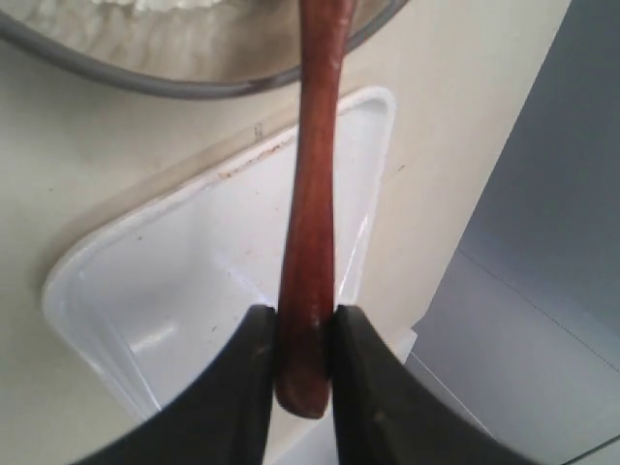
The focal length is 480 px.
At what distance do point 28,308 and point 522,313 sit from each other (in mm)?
964

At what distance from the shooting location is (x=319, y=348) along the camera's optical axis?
109 mm

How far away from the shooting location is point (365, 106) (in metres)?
0.251

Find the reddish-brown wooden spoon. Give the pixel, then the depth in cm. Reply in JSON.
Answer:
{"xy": [315, 174], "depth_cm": 10.1}

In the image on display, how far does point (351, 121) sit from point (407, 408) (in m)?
0.196

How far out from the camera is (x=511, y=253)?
889 millimetres

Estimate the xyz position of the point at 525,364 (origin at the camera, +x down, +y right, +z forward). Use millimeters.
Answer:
(336, 478, 1063)

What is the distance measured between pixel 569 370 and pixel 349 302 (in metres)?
0.773

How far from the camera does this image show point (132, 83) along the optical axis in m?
0.081

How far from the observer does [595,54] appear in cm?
57.9

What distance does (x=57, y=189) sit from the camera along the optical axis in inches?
6.28

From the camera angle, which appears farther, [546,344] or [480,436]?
[546,344]

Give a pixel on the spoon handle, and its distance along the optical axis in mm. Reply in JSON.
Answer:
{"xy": [312, 213], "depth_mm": 103}

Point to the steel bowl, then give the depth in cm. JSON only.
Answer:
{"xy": [146, 81], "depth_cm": 8.3}

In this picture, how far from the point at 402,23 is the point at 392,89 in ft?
0.130

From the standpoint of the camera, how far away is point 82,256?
6.94 inches

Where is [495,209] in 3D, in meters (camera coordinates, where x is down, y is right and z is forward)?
(-0.005, 0.333, 0.856)

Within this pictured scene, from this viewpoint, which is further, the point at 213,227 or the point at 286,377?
the point at 213,227

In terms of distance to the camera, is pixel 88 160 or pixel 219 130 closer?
pixel 88 160

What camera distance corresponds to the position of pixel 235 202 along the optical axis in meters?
0.228
